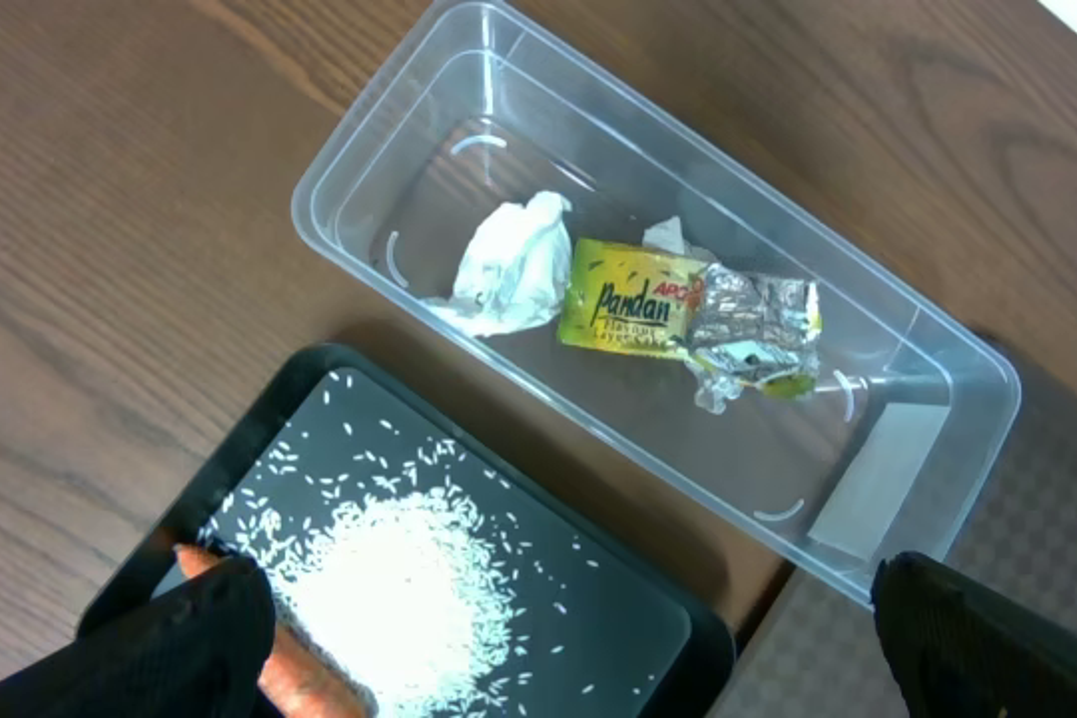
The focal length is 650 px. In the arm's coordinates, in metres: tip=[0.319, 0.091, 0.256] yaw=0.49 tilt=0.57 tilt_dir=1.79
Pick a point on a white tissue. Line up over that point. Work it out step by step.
White tissue: at (513, 268)
Spot straight below the gripper: (485, 463)
Gap right in the picture ≈ 0.010 m
Gap up in the picture ≈ 0.100 m
Picture right, in the arm's axes = (cos(yaw), sin(yaw)) = (cos(0.49), sin(0.49)) = (0.882, 0.471)
Picture up, in the arm's axes = (-sin(yaw), cos(yaw)) = (-0.471, 0.882)
Move = gap right * picture right + gap up * picture up = 0.010 * (0.882, 0.471) + 0.100 * (-0.471, 0.882) = (-0.038, 0.093) m
New position = tip + move = (0.319, 0.091) + (-0.038, 0.093) = (0.281, 0.184) m
Length of the move = sqrt((-0.038)^2 + 0.093^2) = 0.100 m
Lined up to begin with (within 0.02 m)? 0.100 >= 0.02, so no
